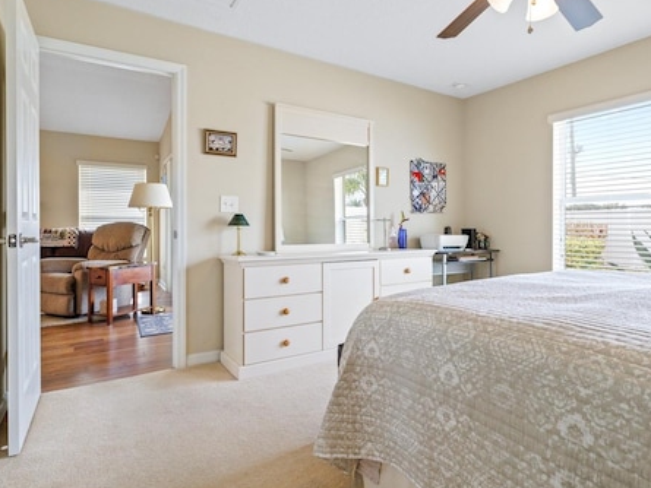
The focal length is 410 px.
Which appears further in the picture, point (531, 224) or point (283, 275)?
point (531, 224)

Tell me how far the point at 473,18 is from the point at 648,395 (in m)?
1.90

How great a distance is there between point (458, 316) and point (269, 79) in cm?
281

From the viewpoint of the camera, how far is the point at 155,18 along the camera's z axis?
2.97 m

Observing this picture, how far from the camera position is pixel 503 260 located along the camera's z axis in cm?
396

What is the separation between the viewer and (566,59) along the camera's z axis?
3.16 metres

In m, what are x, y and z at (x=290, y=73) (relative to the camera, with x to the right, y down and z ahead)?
(-0.28, -1.44, 3.43)

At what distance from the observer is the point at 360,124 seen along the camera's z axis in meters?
3.74

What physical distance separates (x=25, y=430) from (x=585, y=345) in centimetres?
243

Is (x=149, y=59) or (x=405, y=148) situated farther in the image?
(x=405, y=148)

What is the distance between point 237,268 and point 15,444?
1354 millimetres

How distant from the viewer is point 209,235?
3225 mm

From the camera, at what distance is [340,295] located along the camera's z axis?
3.22m

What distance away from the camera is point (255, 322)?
2.91 meters

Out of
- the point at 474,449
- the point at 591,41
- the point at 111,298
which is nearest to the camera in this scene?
the point at 474,449

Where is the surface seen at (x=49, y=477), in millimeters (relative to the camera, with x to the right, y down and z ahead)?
(-1095, 934, 1885)

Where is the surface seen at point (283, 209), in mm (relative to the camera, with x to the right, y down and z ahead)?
(-328, -293, 3455)

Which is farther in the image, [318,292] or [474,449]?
[318,292]

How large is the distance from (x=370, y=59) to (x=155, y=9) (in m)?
1.64

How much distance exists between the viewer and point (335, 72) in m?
3.62

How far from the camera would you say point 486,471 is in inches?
38.8

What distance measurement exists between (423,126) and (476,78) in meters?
0.70

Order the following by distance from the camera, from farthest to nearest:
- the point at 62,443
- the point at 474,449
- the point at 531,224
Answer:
1. the point at 531,224
2. the point at 62,443
3. the point at 474,449
